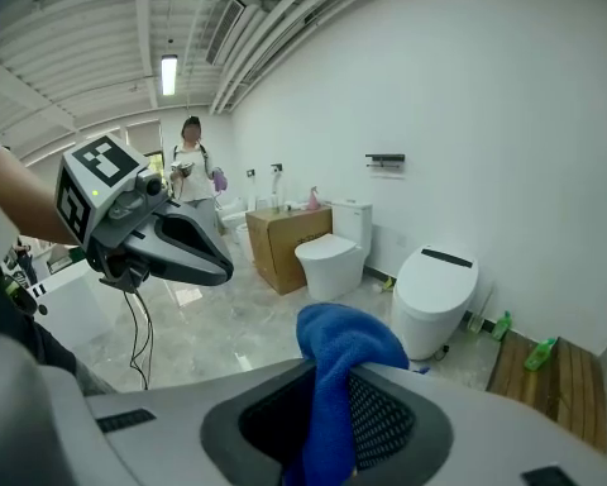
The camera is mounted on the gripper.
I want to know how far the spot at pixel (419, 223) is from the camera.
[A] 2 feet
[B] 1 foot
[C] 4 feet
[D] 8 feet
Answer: [C] 4 feet
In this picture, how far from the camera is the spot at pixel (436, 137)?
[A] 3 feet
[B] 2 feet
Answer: [A] 3 feet
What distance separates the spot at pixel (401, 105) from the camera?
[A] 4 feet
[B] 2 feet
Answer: [A] 4 feet
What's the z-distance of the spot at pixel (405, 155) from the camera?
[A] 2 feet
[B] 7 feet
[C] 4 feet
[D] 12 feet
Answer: [C] 4 feet
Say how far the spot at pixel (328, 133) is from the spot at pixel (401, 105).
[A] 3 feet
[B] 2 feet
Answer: [A] 3 feet
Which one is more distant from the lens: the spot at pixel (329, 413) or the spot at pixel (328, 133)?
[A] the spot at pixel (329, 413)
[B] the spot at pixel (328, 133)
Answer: [B] the spot at pixel (328, 133)
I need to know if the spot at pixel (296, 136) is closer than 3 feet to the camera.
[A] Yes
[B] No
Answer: [B] No
